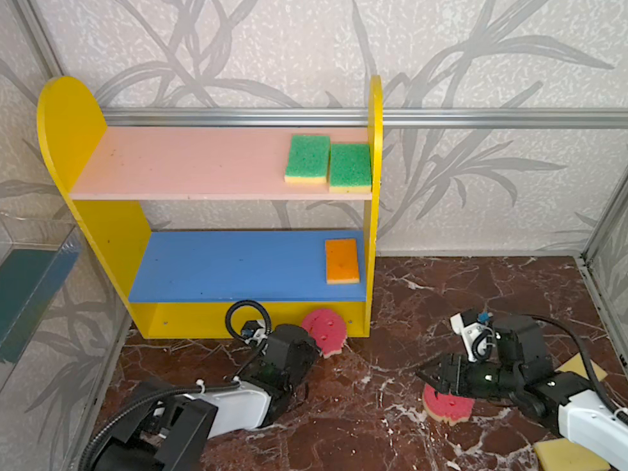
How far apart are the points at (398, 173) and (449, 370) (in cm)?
53.3
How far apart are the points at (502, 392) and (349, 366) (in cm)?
38.9
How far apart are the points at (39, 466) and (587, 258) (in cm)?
134.3
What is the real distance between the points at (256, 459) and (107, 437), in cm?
44.1
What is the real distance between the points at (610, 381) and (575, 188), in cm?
46.1
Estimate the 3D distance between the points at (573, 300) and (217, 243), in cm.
85.8
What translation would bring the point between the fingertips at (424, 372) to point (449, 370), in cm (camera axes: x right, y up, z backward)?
2.6, 1.8, 8.5
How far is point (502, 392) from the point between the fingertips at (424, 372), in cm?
16.1
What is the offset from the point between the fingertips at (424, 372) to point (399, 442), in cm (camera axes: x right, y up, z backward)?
-3.8, -14.7, -7.1
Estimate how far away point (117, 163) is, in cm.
81.2
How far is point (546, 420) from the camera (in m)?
0.63
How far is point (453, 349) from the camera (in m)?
1.06
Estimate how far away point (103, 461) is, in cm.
48.5
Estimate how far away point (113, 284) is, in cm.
92.8
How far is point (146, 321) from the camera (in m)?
1.06
